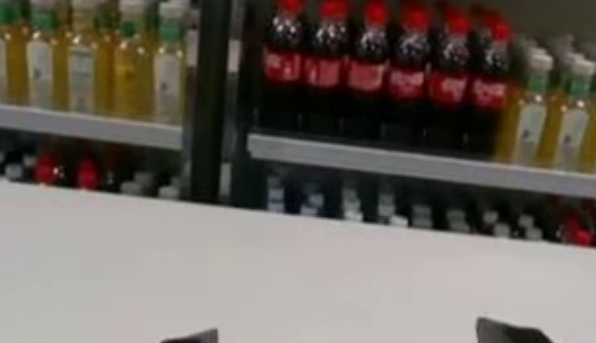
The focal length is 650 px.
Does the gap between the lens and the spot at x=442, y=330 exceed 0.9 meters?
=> No
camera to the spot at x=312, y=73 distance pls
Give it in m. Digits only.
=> 1.105
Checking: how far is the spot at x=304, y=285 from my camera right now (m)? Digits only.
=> 0.509
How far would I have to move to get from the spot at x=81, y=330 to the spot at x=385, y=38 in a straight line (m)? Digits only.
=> 0.802
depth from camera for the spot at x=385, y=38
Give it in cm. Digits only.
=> 109.7
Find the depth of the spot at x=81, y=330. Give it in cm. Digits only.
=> 42.3
